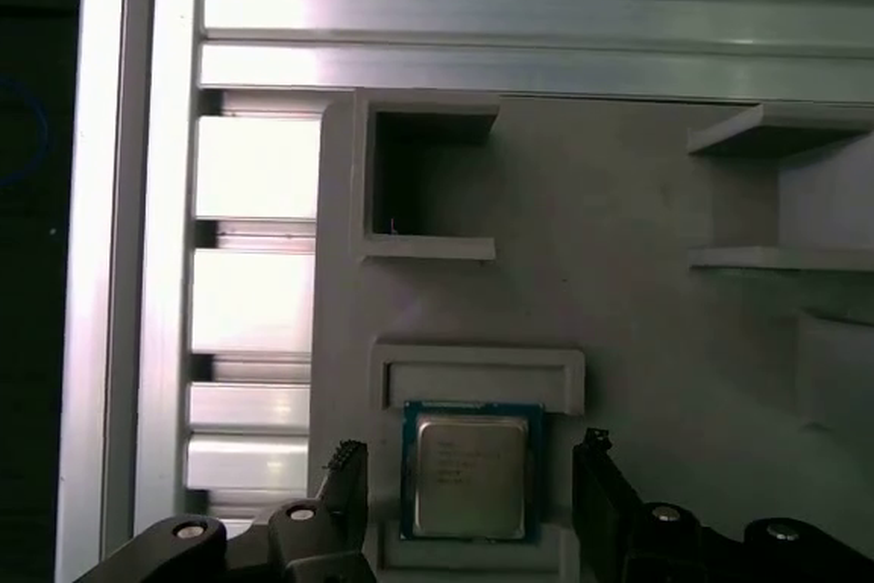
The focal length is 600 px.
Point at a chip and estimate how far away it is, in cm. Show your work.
Position in the image: (469, 453)
Endpoints: (470, 538), (473, 404)
Span in pixels = sqrt((473 - 470)**2 + (538 - 404)**2) = 134 px
Actual span ~ 3.5 cm
Distance from the camera = focal length * actual span / span in pixels = 600 * 3.5 / 134 = 15.7 cm
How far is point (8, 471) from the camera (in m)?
1.008
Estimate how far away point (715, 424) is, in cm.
17.3
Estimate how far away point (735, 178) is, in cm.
17.6
